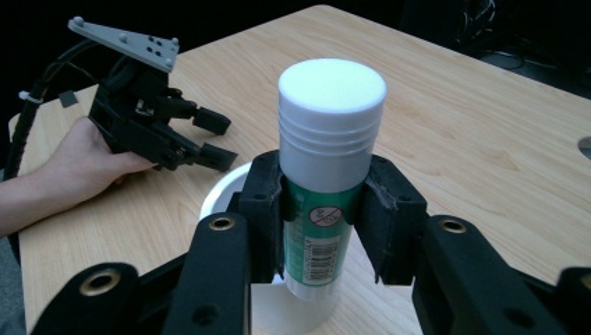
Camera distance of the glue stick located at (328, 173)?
Looks like 8.1 centimeters.
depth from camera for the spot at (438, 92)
Depth: 39.9 centimeters.
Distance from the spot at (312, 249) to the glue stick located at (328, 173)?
Around 3.4 centimeters, point to point.
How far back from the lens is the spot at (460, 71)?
I'd say 43.1 centimeters.
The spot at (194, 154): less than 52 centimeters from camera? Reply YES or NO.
YES
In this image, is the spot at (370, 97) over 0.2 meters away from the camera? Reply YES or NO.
NO
